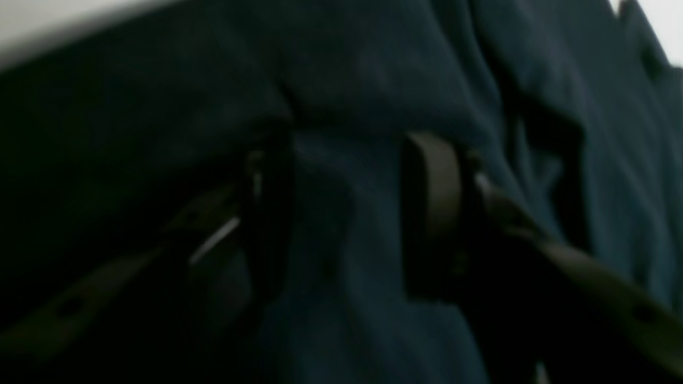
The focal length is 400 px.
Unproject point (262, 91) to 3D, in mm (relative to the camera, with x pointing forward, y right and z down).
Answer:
(114, -23, -29)

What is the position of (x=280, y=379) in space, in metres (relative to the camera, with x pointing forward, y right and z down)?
(0.107, -0.016, 0.050)

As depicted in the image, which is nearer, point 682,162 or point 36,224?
point 36,224

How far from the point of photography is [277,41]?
12.3 centimetres

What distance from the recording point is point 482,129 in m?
0.154

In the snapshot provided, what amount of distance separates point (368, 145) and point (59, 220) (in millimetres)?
82

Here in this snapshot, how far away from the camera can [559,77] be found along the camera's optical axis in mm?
176

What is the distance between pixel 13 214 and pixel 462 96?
0.442ft

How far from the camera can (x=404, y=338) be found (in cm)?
12.7

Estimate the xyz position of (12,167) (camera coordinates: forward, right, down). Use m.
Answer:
(0.085, -0.070, -0.005)

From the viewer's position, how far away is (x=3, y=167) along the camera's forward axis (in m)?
0.085

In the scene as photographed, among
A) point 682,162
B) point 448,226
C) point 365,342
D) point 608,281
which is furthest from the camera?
point 682,162

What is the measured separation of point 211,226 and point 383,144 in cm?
6.5

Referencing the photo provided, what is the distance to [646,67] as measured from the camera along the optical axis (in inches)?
10.75

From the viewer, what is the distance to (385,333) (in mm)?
124

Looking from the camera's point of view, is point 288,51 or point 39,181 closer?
point 39,181

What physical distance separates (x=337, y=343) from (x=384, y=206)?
0.043 m

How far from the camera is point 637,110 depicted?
257 mm

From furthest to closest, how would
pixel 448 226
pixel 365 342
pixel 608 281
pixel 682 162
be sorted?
pixel 682 162
pixel 365 342
pixel 448 226
pixel 608 281

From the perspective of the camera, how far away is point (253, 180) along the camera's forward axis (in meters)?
0.092

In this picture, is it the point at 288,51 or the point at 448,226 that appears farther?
the point at 288,51

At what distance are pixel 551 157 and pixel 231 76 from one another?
0.150 meters

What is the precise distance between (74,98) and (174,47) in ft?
0.088
